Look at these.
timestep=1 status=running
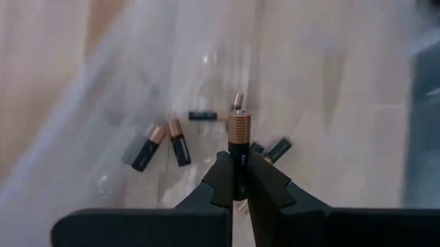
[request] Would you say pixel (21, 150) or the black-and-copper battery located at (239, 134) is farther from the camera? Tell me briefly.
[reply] Pixel (21, 150), by depth.
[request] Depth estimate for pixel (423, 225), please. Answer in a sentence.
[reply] The camera is 36 mm from pixel (423, 225).
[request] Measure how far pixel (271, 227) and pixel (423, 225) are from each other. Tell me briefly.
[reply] Around 37 mm.
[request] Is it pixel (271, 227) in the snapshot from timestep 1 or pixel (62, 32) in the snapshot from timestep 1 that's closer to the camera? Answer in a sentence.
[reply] The nearer one is pixel (271, 227) in the snapshot from timestep 1.
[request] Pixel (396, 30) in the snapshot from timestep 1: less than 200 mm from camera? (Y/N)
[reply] N
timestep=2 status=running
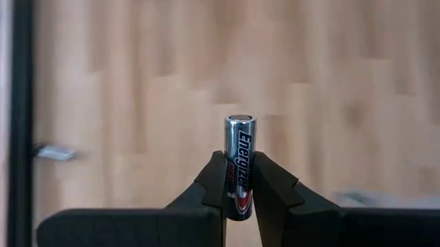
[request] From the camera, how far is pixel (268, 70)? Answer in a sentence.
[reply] It's 339 mm away.
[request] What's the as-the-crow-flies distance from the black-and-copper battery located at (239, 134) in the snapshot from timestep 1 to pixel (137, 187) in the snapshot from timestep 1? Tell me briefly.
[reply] Roughly 185 mm.
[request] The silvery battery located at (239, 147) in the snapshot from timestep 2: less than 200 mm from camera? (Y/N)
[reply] Y
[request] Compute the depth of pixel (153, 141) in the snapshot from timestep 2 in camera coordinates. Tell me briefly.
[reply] About 307 mm from the camera.
